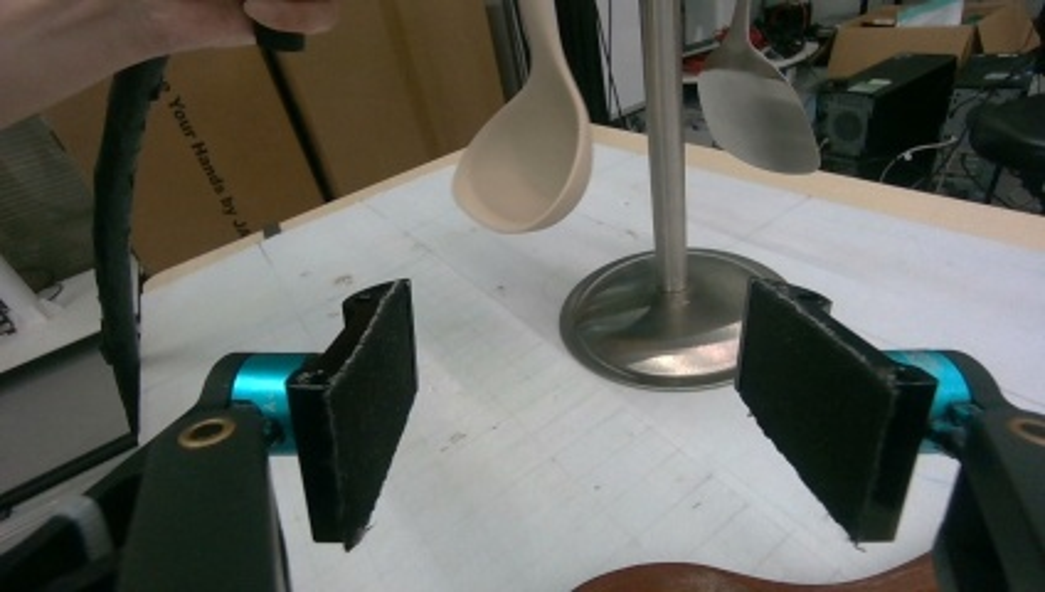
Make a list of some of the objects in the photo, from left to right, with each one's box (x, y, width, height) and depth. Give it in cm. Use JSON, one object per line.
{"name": "cardboard box", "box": [44, 47, 279, 227], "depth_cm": 175.8}
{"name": "cardboard box", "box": [279, 0, 224, 197], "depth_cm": 187.4}
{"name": "metal utensil stand", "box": [559, 0, 220, 390], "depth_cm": 32.8}
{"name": "beige ladle", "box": [697, 0, 124, 173], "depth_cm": 29.6}
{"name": "black computer tower", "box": [816, 54, 140, 131], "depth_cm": 141.6}
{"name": "cardboard box", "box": [828, 2, 212, 77], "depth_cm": 194.3}
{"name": "black computer tower", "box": [934, 54, 101, 148], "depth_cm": 136.9}
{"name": "black chair", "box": [969, 94, 76, 121], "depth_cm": 88.3}

